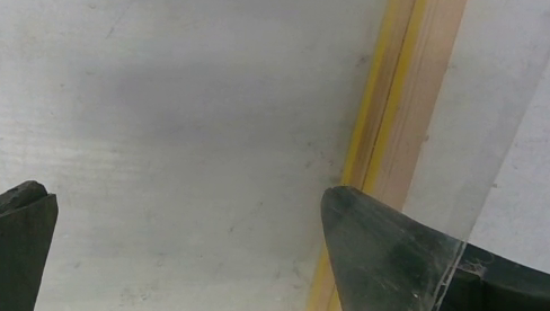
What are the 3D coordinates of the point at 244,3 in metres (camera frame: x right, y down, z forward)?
(-0.012, -0.058, 0.186)

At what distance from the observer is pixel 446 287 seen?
0.273 ft

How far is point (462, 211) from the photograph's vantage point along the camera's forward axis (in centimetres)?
24.2

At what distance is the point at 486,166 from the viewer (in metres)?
0.235

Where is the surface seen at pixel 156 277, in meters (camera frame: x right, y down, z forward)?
(-0.055, 0.056, 0.222)

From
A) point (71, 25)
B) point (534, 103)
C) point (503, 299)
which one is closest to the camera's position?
point (503, 299)

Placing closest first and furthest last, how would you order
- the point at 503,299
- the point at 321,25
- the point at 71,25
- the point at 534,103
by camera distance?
the point at 503,299
the point at 71,25
the point at 321,25
the point at 534,103

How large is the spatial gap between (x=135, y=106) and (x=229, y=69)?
40 millimetres

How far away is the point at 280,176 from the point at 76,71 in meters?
0.096

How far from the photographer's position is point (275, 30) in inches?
7.55

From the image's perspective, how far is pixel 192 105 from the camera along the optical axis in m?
0.196

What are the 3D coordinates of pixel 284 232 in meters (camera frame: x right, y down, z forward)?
(0.003, 0.034, 0.226)

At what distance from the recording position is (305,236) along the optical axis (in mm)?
229

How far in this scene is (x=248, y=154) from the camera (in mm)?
209

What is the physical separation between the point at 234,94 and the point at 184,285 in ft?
0.306

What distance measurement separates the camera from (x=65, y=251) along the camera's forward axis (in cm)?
20.8

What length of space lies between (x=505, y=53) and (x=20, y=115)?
0.201 metres

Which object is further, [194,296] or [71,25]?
[194,296]

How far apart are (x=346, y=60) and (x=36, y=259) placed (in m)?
0.138

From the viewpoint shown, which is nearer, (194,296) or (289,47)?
(289,47)

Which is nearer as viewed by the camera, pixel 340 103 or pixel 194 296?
pixel 340 103

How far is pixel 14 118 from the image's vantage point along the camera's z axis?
0.182 metres

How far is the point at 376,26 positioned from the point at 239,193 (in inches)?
3.49
